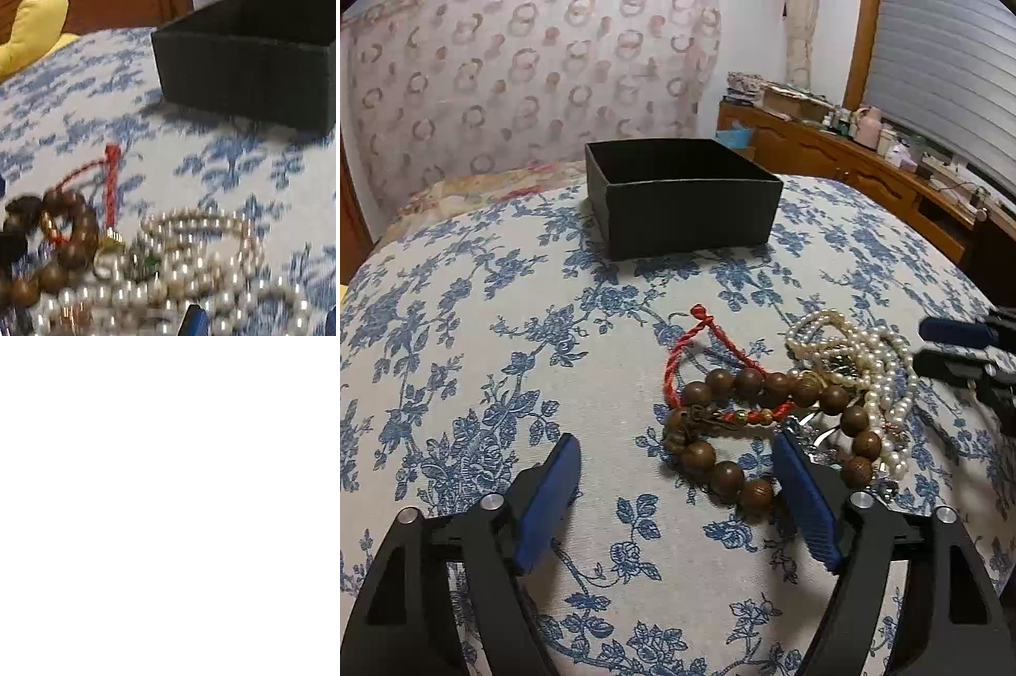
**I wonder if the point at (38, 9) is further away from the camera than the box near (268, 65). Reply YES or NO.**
YES

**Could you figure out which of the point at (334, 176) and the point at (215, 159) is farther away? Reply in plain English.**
Of the point at (334, 176) and the point at (215, 159), the one sitting further away is the point at (215, 159).

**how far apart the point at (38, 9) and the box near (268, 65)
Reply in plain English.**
The straight-line distance between the point at (38, 9) and the box near (268, 65) is 59.8 cm.

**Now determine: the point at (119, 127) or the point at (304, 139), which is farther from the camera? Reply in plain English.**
Between the point at (119, 127) and the point at (304, 139), the object deeper in the scene is the point at (119, 127).

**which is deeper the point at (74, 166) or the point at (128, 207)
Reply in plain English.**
Of the point at (74, 166) and the point at (128, 207), the more distant from the viewpoint is the point at (74, 166).

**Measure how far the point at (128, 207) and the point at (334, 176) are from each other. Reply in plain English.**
Measured in 3D, the distance from the point at (128, 207) to the point at (334, 176) is 11.1 cm.

